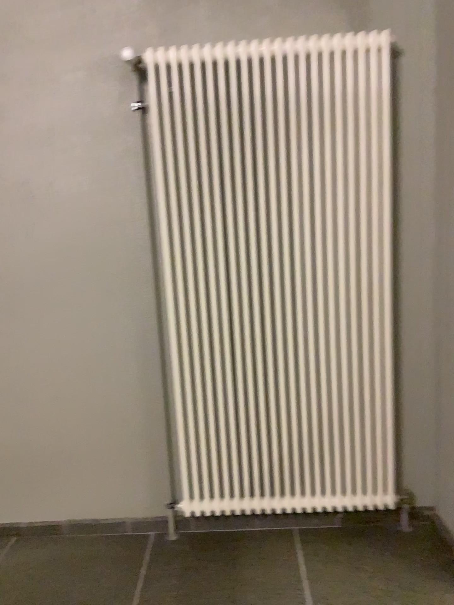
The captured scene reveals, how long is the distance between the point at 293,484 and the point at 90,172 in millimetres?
1640

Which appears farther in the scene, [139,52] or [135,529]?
[135,529]

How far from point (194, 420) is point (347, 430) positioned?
0.68m

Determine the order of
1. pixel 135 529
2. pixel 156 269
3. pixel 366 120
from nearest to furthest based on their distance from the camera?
pixel 366 120, pixel 156 269, pixel 135 529

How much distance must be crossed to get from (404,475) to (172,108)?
6.41 ft

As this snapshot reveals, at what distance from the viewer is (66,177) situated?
2176 millimetres

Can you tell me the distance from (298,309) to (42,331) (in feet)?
3.80

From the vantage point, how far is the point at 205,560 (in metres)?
2.15

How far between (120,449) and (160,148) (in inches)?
54.3

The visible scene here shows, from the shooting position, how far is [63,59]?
6.87ft

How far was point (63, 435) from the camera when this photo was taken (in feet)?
7.75

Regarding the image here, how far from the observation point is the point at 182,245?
209 cm

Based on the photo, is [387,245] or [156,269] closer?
[387,245]

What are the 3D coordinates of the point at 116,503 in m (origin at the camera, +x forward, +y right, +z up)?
(2.41, -0.53, -1.00)

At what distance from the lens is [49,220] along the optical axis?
221 centimetres

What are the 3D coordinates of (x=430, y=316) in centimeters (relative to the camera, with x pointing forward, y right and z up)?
(212, 87, -9)

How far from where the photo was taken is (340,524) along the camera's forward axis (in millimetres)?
2316

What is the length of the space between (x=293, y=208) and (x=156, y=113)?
26.3 inches

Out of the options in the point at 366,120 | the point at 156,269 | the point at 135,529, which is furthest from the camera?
the point at 135,529

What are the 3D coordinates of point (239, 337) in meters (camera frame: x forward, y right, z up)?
(2.22, 0.06, -0.19)

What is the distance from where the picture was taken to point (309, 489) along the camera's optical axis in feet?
7.36

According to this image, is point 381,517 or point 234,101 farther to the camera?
point 381,517

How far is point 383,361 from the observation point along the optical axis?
214 cm
